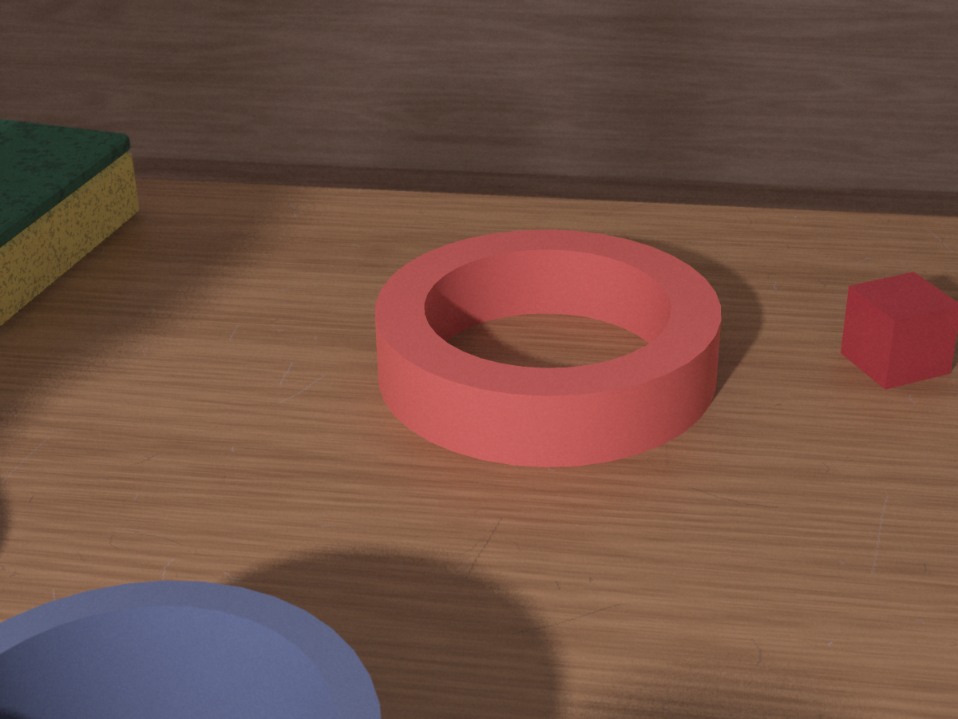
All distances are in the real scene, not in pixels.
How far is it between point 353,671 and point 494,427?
0.150 meters

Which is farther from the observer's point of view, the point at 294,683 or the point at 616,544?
the point at 616,544

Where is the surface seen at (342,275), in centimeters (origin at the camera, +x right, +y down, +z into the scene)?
(-4.8, -3.0, 54.0)

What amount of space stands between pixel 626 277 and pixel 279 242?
0.141 m

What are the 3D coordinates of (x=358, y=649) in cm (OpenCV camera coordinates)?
(-2.9, 7.0, 37.0)

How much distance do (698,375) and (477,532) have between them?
0.279ft

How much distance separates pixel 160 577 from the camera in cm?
39.5

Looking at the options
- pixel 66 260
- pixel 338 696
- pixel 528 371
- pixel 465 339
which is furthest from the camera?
pixel 66 260

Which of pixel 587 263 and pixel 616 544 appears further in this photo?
pixel 587 263

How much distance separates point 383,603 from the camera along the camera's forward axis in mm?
384

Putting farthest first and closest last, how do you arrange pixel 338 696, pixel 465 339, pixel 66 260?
1. pixel 66 260
2. pixel 465 339
3. pixel 338 696

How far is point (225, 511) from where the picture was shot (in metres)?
0.419

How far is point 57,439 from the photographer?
45.1cm

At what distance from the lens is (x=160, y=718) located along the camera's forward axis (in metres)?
0.322

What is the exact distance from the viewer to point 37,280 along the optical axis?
0.524m

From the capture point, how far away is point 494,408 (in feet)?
1.406

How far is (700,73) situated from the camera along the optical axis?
2.750 metres

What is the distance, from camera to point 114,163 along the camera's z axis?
1.851 feet

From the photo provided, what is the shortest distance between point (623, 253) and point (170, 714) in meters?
0.236

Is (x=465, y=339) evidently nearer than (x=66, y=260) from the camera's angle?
Yes

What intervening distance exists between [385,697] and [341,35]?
2.553m

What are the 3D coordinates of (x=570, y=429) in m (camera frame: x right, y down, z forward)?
(0.026, 0.020, 0.429)

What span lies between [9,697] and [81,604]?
0.074 ft
